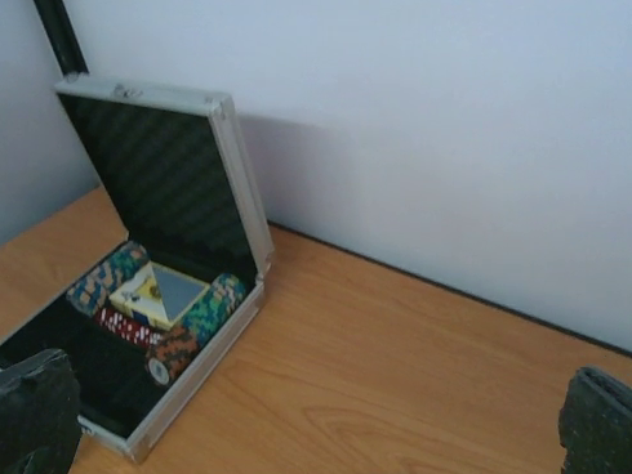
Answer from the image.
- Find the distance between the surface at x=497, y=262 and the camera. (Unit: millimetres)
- 518 mm.
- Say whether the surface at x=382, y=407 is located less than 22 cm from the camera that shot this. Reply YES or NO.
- NO.
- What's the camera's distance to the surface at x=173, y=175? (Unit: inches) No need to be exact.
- 20 in.
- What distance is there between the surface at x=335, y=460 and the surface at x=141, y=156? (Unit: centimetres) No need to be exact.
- 34 cm.
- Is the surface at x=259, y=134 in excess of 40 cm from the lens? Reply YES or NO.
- YES.
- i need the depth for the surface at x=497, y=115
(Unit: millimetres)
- 422 mm.
